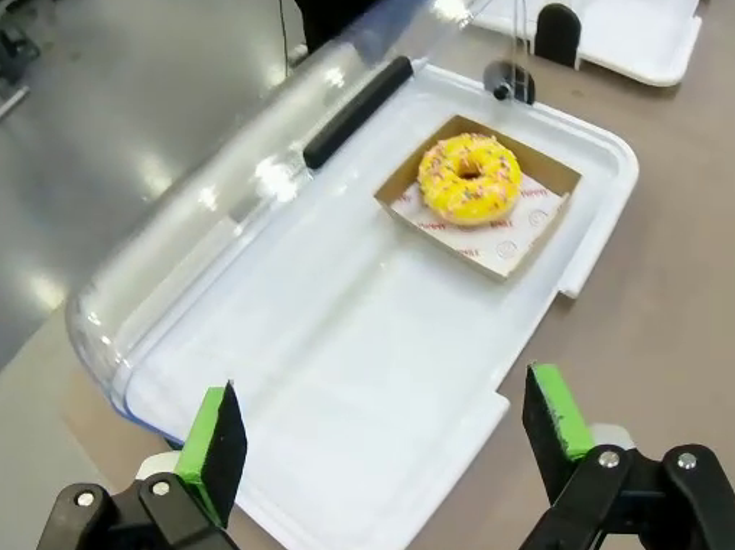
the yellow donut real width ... 9 cm.
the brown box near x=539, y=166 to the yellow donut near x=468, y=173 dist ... 7 cm.
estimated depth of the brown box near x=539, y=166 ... 46 cm.
